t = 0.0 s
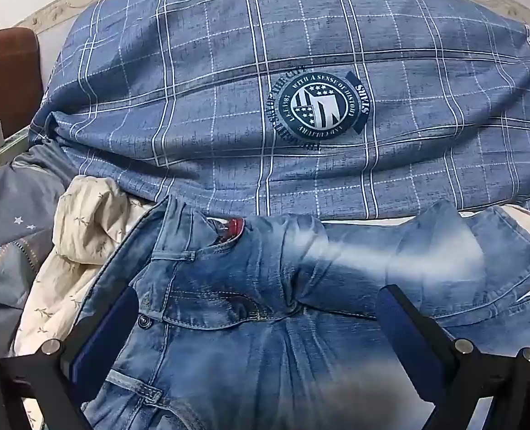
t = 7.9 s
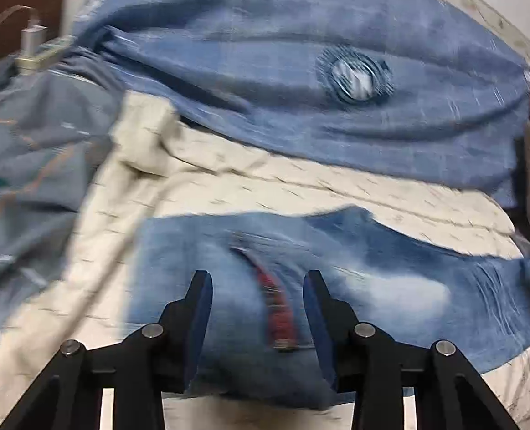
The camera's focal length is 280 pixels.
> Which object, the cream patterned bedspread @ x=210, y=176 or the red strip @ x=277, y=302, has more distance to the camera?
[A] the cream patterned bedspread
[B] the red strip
A
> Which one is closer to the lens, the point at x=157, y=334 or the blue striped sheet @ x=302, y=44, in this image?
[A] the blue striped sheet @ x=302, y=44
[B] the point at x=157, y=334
B
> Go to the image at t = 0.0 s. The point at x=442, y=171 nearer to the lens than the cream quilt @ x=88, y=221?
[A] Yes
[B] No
B
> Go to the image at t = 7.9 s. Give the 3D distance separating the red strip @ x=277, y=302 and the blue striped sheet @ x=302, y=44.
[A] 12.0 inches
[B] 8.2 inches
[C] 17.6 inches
C
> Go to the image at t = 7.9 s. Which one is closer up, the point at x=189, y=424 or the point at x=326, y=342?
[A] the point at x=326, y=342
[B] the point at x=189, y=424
A
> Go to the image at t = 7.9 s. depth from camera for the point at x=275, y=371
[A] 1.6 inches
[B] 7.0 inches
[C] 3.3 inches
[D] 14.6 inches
B
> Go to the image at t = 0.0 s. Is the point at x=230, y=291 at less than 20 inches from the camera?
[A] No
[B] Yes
B
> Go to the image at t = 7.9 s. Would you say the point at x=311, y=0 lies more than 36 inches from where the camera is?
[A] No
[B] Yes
A
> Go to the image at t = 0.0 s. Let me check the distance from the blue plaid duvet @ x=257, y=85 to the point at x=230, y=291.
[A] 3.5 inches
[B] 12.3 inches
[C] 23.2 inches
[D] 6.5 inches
B
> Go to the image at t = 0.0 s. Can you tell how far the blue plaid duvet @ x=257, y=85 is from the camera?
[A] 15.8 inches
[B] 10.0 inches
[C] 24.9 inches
A
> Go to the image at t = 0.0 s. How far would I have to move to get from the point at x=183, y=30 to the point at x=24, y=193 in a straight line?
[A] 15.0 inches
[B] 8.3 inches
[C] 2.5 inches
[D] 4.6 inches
A
